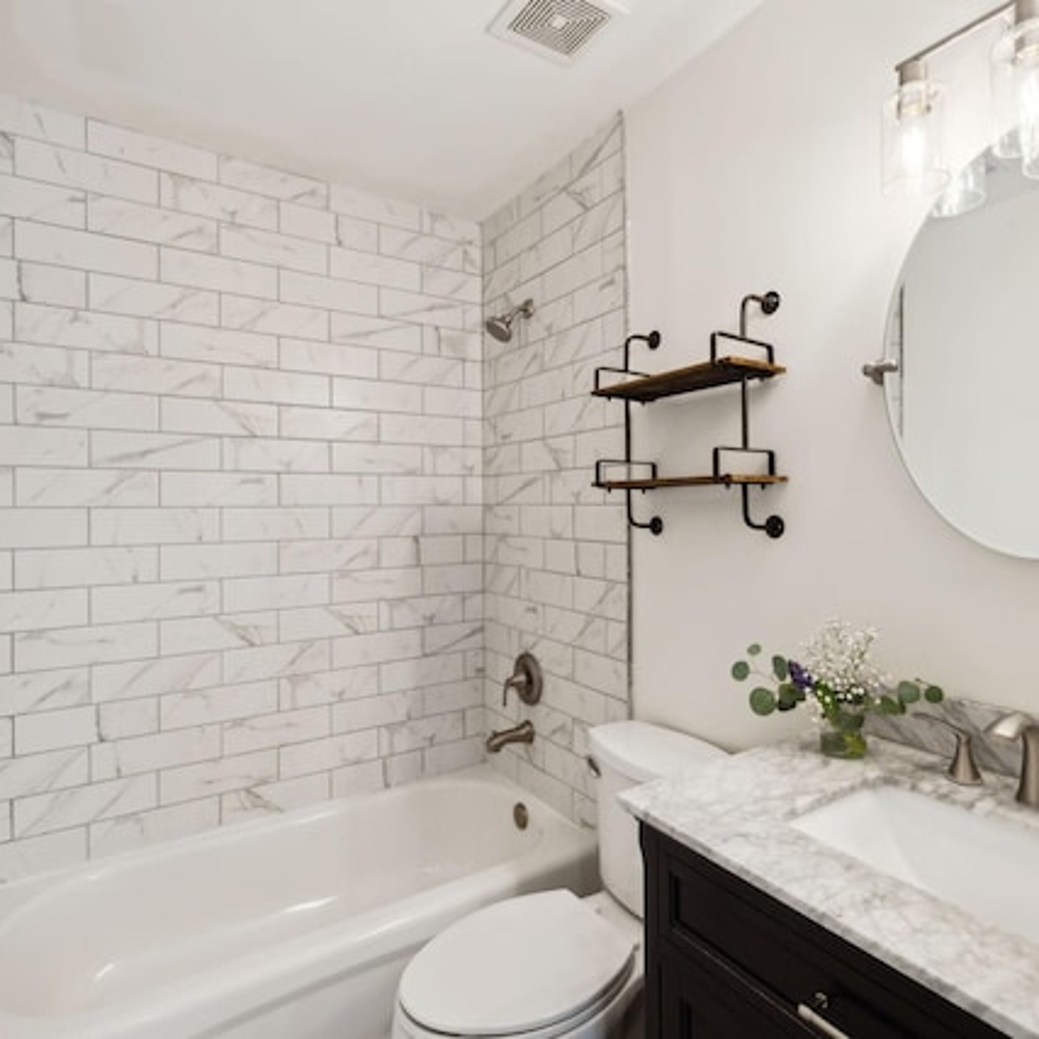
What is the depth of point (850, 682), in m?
1.234
